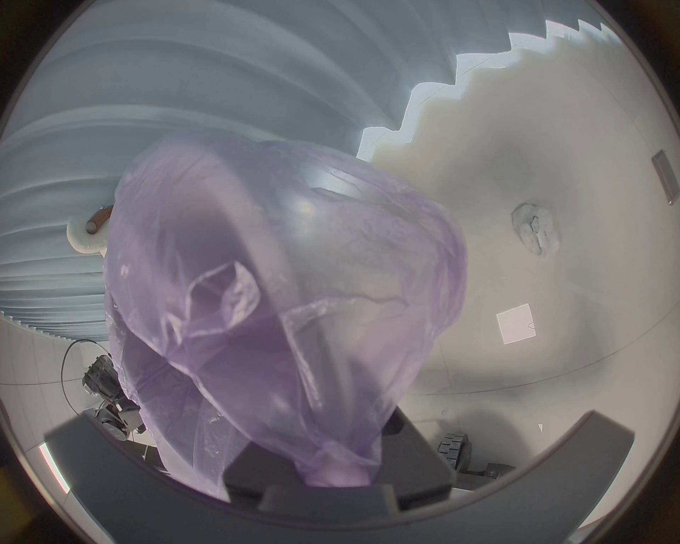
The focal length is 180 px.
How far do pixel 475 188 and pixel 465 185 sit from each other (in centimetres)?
2.3

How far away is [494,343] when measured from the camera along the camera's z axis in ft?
1.039

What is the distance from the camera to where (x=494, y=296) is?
32.0 cm

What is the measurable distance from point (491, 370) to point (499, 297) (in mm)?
175

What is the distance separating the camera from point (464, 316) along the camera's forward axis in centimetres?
37.0

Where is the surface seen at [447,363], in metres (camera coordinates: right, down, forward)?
(0.275, 0.234, 0.395)

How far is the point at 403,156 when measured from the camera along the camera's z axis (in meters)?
0.436

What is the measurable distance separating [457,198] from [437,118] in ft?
0.729

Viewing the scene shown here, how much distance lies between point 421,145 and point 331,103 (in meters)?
0.259

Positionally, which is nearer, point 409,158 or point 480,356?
point 480,356

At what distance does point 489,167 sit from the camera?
0.963 ft

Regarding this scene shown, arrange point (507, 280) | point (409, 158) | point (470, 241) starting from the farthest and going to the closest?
point (409, 158), point (470, 241), point (507, 280)

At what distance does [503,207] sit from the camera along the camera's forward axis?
29.0 cm

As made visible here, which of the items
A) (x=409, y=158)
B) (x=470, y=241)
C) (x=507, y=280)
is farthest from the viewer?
(x=409, y=158)

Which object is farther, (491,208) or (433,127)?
(433,127)

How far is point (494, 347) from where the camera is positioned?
316mm

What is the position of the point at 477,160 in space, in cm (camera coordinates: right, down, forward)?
(30.6, -24.7, 31.0)

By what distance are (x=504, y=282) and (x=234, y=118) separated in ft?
2.139

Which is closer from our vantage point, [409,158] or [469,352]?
[469,352]

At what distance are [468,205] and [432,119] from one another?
0.824 feet

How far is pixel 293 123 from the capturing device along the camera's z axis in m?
0.355

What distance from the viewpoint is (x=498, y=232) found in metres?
0.304

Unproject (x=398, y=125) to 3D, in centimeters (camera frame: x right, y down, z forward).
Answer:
(16.1, -40.3, 41.0)
